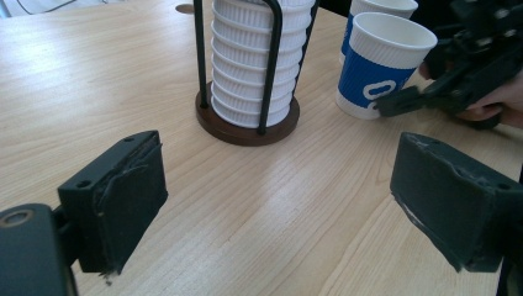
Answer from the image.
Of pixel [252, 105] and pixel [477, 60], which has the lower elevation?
pixel [252, 105]
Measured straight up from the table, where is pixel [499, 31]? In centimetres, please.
11.5 cm
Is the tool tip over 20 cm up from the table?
no
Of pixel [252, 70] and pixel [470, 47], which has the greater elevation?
pixel [470, 47]
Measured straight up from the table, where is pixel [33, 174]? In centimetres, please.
0.0 cm
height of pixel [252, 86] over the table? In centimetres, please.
5.7 cm
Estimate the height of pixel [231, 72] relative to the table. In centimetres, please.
6.4 cm
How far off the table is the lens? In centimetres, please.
17.8 cm
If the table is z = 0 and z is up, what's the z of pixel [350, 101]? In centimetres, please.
1.6 cm
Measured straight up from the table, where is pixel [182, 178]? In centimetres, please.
0.0 cm
